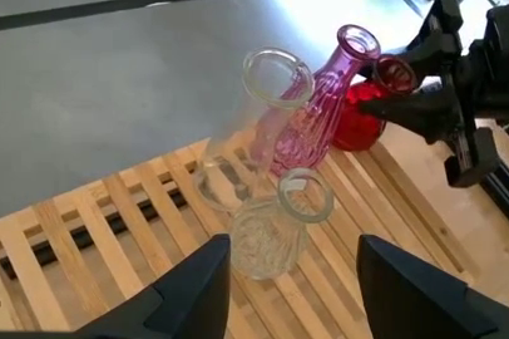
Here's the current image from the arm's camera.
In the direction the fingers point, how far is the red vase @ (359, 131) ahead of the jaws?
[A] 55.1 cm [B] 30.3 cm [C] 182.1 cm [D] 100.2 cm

B

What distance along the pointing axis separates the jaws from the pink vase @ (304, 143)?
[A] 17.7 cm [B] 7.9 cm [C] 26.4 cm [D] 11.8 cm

C

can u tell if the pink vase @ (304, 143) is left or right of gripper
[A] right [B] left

A

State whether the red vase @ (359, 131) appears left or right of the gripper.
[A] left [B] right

B

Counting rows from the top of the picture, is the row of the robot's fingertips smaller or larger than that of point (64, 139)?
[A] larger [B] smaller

A

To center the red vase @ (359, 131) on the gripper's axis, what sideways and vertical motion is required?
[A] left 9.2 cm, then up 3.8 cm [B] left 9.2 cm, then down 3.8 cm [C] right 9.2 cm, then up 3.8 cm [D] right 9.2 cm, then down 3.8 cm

D

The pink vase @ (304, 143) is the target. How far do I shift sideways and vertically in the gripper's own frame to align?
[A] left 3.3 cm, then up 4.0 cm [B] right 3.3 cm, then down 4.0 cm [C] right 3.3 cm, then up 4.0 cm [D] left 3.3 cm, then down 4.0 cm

B

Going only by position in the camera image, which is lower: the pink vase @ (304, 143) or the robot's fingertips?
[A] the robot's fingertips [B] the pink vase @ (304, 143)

A

